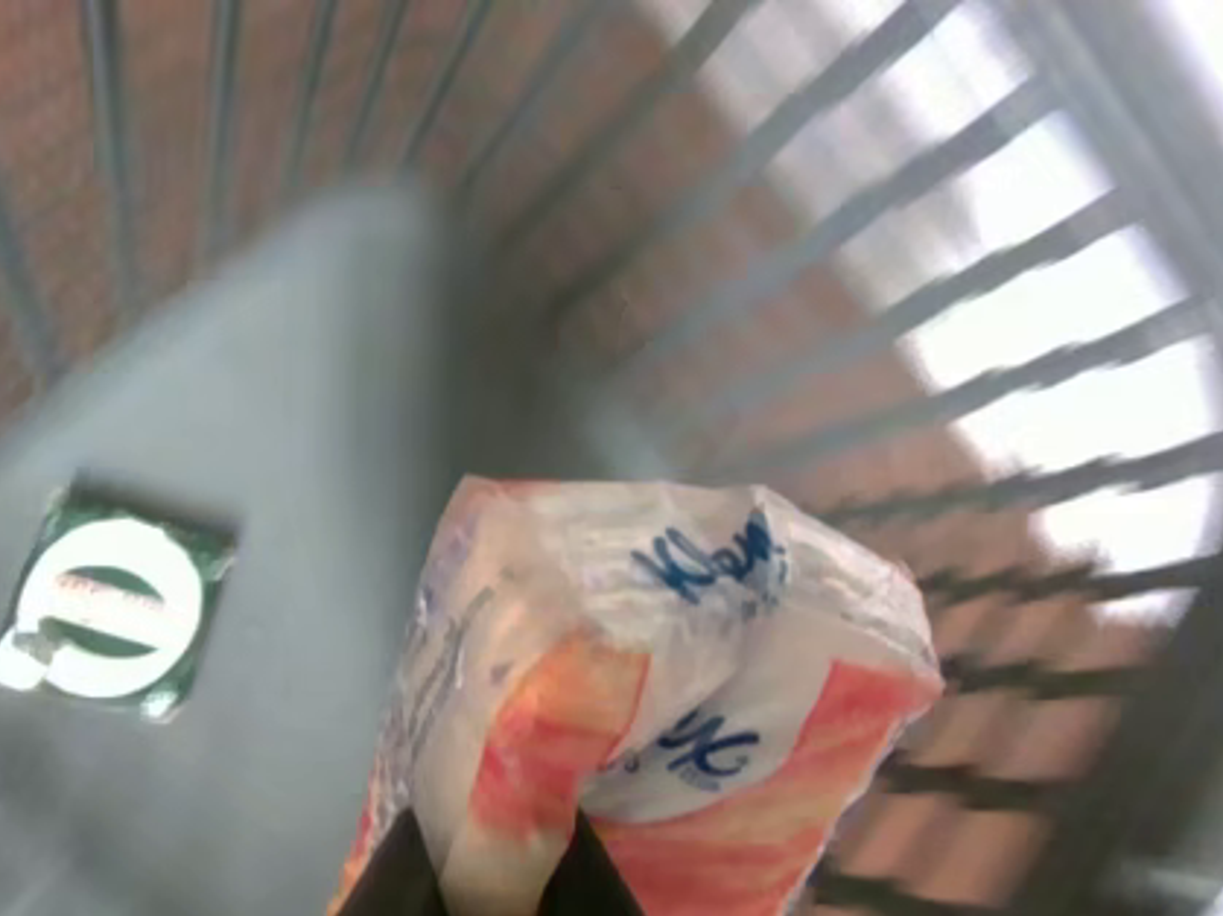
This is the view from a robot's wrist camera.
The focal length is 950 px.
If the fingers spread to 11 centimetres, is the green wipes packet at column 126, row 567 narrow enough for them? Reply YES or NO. YES
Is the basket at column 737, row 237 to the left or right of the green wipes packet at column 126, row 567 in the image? right
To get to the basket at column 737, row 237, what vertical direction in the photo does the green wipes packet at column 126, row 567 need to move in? up
